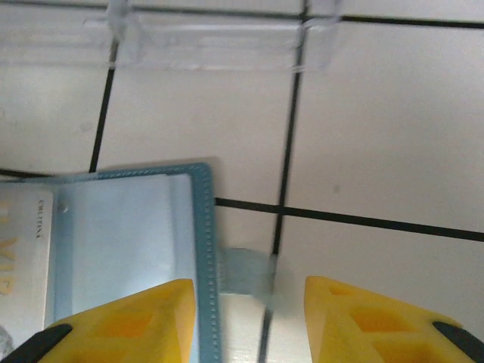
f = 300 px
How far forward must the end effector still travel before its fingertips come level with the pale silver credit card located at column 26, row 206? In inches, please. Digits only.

2.3

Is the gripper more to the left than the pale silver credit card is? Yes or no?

No

